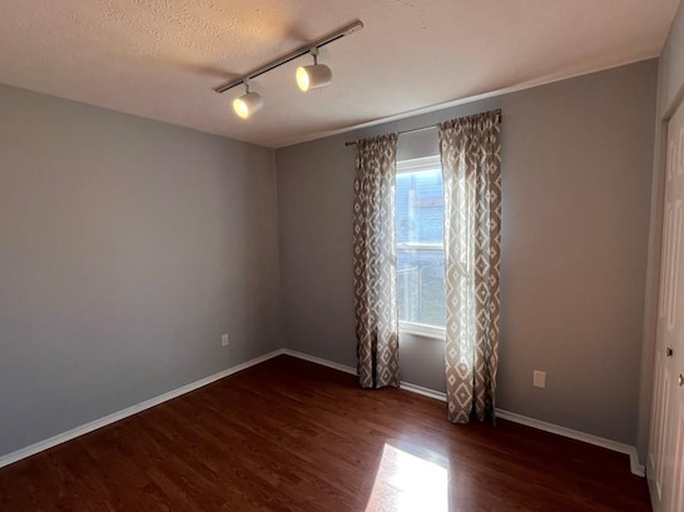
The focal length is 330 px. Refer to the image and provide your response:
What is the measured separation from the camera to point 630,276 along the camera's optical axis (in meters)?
1.84

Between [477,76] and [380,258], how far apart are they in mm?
1504

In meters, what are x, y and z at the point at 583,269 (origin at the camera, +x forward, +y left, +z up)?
(1.99, -1.51, -0.09)

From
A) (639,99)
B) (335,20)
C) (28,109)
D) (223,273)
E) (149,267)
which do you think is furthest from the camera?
(223,273)

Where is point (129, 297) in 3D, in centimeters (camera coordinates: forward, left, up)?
(272, 165, -32)

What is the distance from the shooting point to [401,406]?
265 centimetres

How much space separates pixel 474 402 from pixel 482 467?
0.51 m

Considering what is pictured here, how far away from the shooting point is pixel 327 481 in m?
1.90

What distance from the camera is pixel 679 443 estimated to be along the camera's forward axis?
1.14m

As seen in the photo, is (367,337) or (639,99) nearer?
(639,99)

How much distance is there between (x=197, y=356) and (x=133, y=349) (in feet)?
1.78

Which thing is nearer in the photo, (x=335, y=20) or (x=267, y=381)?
(x=335, y=20)

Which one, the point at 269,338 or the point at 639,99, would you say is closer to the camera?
the point at 639,99

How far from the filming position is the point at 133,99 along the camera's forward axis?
2407 mm

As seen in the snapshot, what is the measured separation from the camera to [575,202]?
199 centimetres

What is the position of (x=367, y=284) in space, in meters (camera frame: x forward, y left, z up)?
(2.94, -0.24, -0.25)

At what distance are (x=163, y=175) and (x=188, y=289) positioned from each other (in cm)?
99

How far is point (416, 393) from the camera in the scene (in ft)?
9.30

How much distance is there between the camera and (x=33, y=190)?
227cm

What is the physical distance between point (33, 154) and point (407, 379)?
3158 mm

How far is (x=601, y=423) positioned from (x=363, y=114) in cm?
273

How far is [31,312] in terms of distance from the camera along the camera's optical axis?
2.27 meters

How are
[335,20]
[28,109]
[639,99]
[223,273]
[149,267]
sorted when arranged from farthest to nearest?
[223,273] → [149,267] → [28,109] → [639,99] → [335,20]
